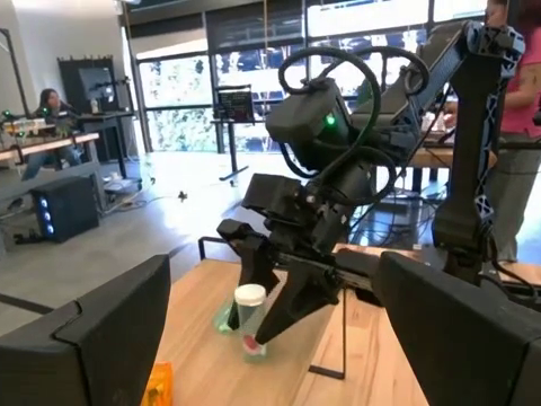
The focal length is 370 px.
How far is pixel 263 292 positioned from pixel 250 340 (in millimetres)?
45

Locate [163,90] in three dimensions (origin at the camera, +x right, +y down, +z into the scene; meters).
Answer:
(-1.468, -1.543, 4.926)

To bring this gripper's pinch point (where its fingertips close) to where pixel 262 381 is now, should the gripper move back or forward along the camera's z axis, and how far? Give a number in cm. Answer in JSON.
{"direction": "forward", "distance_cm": 18.7}

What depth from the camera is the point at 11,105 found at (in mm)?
3478

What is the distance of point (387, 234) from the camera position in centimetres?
258.8

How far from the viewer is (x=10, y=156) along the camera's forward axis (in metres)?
2.671

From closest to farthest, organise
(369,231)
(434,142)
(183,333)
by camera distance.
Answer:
(183,333)
(434,142)
(369,231)

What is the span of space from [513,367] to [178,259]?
268.8 cm

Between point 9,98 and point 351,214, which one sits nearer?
point 351,214

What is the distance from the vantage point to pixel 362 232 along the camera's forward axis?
262.1cm

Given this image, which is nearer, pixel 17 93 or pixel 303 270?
pixel 303 270

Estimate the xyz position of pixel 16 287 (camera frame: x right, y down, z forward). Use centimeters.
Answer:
(-172.0, 56.9, 231.5)

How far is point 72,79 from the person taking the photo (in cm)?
378.8

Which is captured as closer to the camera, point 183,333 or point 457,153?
point 183,333

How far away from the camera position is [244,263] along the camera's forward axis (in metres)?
0.361

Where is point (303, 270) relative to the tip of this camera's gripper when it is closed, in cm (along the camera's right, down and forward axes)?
(2.7, 3.8, 20.7)

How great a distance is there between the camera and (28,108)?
3597 millimetres

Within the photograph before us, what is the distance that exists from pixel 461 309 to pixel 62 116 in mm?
3984

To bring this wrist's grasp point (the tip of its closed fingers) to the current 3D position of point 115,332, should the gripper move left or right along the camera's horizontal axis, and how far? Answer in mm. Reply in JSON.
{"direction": "left", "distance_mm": 31}

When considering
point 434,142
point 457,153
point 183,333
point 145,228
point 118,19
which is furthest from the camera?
point 118,19

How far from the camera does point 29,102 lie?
3668mm

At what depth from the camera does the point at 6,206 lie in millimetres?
2993

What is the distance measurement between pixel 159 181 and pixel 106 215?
1.056 m

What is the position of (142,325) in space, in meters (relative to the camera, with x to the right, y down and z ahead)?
(-0.030, 0.028, 0.082)

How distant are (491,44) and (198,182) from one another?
4.165 metres

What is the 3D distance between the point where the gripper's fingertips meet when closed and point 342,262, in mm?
214

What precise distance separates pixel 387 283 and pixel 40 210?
11.168 ft
